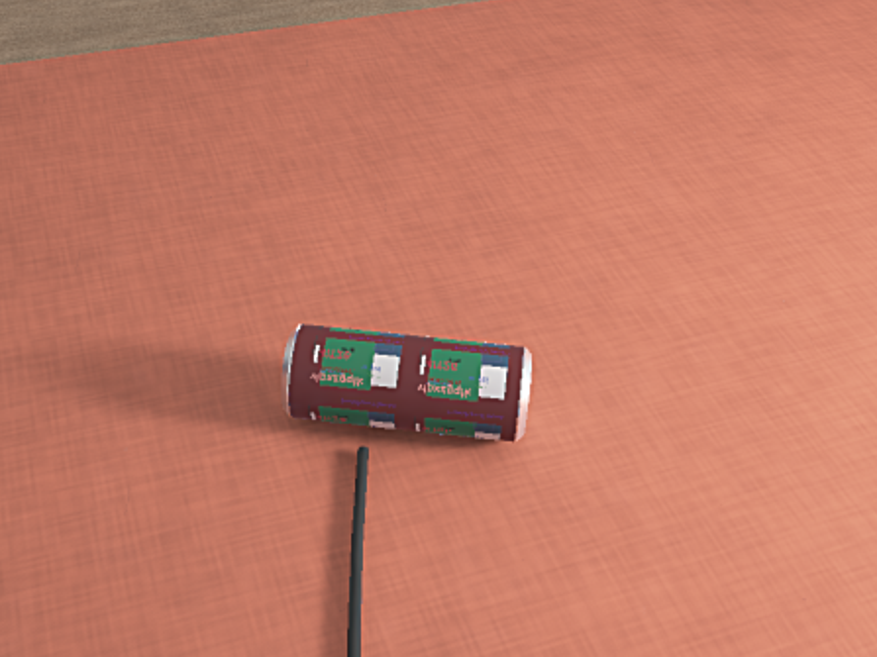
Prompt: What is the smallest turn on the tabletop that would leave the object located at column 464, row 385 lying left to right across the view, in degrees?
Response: 6 degrees

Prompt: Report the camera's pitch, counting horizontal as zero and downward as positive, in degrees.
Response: 42 degrees

